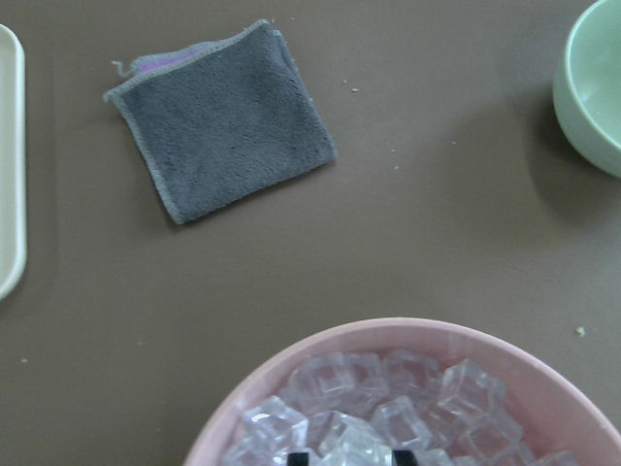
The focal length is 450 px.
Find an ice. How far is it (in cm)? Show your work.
Pixel: (395, 419)
Edge pixels: (385, 438), (418, 416)
Size in the image = √((418 − 385)² + (438 − 416)²) = 40 px
Actual size ≈ 2.0 cm
Distance from the camera = focal length × actual size / size in the image = 450 × 2.0 / 40 = 22.5 cm
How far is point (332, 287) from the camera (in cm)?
29.7
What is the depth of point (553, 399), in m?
0.20
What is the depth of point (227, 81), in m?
0.33
